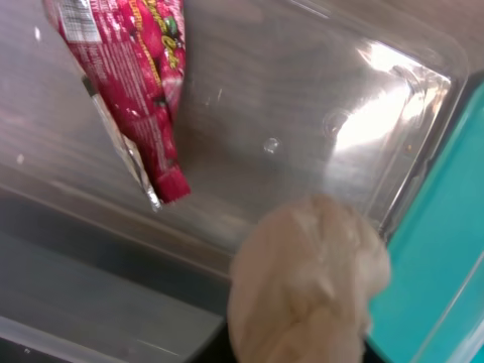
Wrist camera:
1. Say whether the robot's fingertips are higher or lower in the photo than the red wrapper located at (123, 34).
Lower.
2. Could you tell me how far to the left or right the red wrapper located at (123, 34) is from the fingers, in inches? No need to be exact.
Left: 3 in.
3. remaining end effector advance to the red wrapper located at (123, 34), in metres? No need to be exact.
Roughly 0.11 m.
